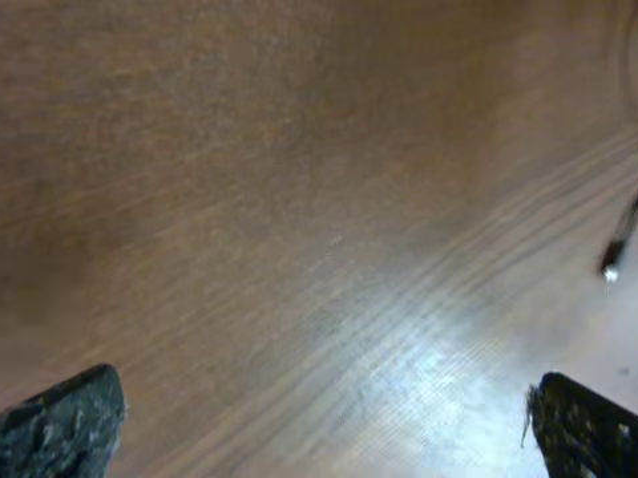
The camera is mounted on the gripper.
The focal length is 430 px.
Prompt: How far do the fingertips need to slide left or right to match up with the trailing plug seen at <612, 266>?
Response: It comes to 6.9 inches right.

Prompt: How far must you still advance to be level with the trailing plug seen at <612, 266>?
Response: Close to 6.6 inches.

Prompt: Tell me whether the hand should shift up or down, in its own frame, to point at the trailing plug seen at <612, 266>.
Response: Move the gripper down.

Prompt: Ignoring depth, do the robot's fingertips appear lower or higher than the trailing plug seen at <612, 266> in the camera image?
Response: The robot's fingertips are lower in the camera image.

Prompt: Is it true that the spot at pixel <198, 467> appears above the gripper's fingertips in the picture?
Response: No.

